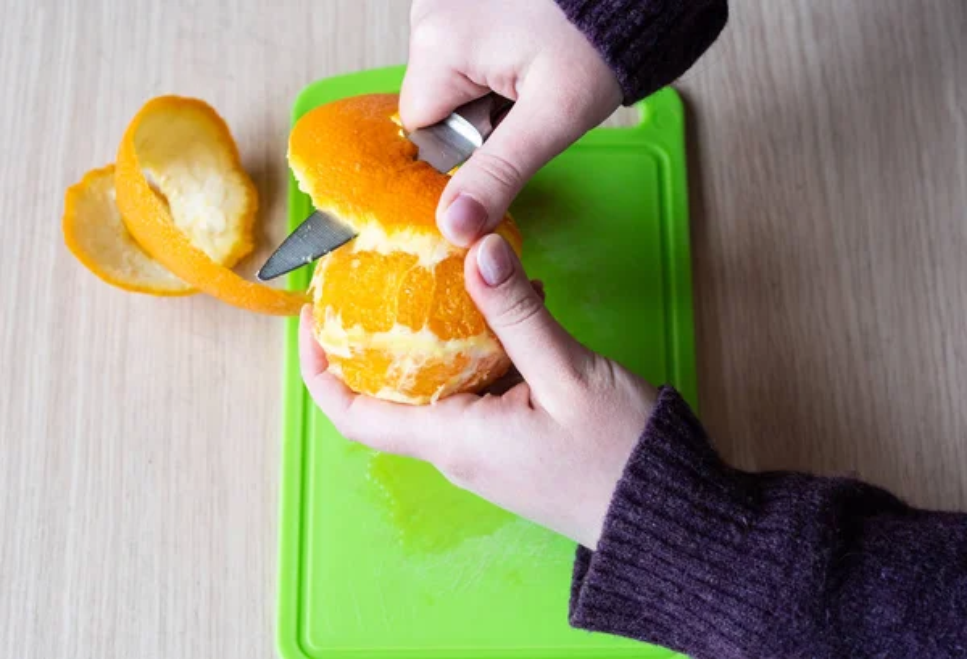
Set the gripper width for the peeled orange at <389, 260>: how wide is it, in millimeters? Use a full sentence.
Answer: The width of the peeled orange at <389, 260> is 63 mm.
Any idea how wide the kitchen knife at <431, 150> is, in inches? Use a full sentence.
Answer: From the image, the width of the kitchen knife at <431, 150> is estimated at 0.6 in.
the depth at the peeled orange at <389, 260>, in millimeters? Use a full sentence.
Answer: The depth of the peeled orange at <389, 260> is 439 mm.
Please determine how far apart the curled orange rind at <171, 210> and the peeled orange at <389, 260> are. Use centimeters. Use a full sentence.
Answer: The segment joining the curled orange rind at <171, 210> and the peeled orange at <389, 260> has a length of 12.2 cm.
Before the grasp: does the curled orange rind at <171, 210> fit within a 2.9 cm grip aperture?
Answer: No.
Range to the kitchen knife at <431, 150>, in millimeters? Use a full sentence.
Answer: The camera sees the kitchen knife at <431, 150> at a depth of 455 mm.
